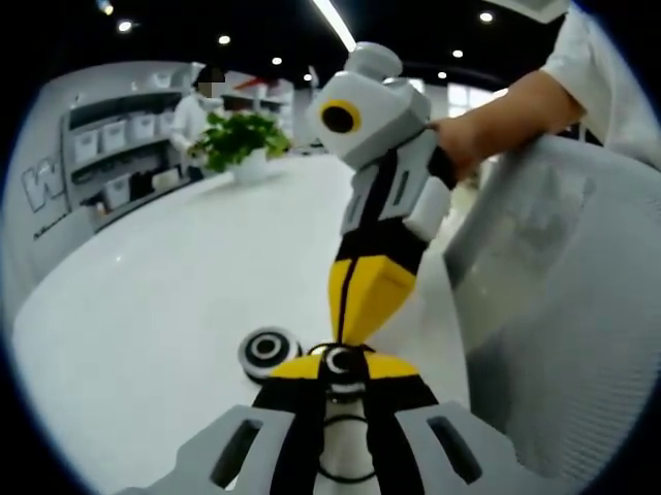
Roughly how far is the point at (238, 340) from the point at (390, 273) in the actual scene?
13.5 cm

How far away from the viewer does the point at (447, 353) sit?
13.8 cm

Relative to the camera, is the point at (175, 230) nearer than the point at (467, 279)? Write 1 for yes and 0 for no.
0

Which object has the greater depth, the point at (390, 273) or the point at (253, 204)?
The point at (253, 204)

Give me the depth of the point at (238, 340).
15.8 cm

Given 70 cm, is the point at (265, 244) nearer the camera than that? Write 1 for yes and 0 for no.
1

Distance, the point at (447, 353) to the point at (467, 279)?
11.8 cm

